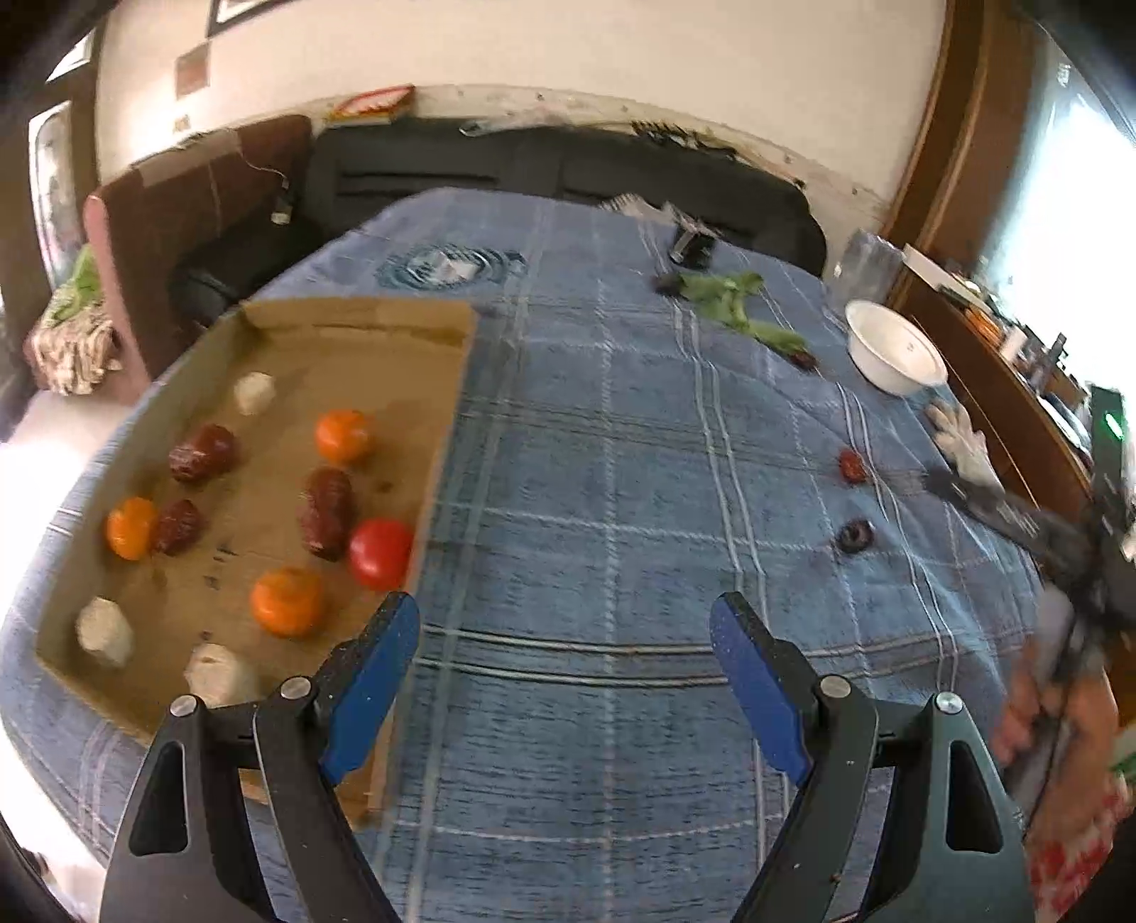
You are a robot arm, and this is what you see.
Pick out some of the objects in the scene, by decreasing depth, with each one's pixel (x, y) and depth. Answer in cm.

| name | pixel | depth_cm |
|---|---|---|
| black leather sofa | [353, 172] | 109.2 |
| clear plastic container | [869, 265] | 43.0 |
| white bowl | [894, 354] | 42.3 |
| green leafy vegetable | [721, 299] | 42.2 |
| dried red date | [852, 468] | 27.9 |
| cardboard box | [266, 372] | 25.6 |
| white mushroom | [253, 392] | 22.0 |
| orange fruit | [344, 437] | 20.5 |
| dried red date | [211, 451] | 18.1 |
| dried red date | [327, 515] | 17.2 |
| red tomato | [379, 549] | 16.6 |
| orange fruit | [285, 601] | 14.1 |

